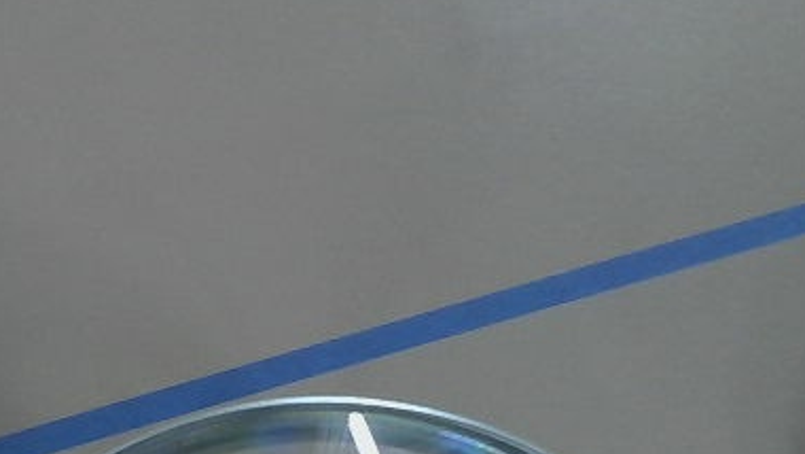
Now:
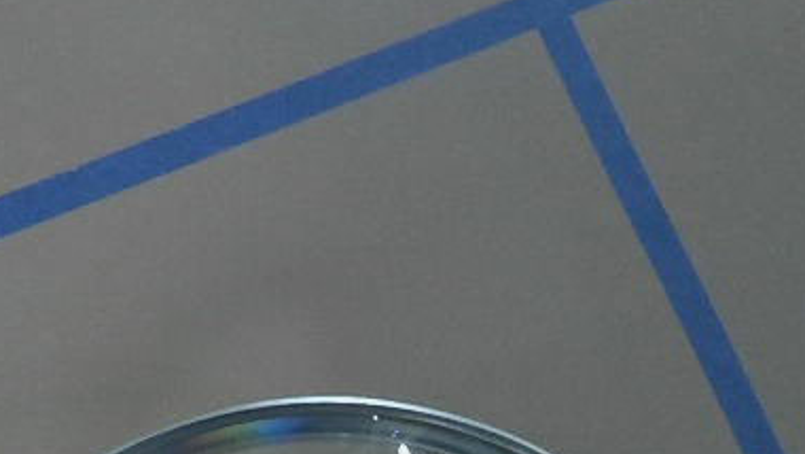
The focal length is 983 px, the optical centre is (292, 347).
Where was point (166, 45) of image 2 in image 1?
out of view
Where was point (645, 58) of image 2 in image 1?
out of view
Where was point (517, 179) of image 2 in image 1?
out of view
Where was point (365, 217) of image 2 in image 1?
out of view
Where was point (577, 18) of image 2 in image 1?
out of view
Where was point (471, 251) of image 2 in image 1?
out of view
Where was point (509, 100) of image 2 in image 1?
out of view
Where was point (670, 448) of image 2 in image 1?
out of view
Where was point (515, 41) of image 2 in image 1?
out of view
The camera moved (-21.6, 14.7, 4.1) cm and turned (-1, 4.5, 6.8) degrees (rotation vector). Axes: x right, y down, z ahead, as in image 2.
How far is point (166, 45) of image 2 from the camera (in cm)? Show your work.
In image 1: out of view, so can't triangulate
Estimated depth ≈ 25.6 cm
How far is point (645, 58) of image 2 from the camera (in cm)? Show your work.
In image 1: out of view, so can't triangulate
Estimated depth ≈ 26.6 cm
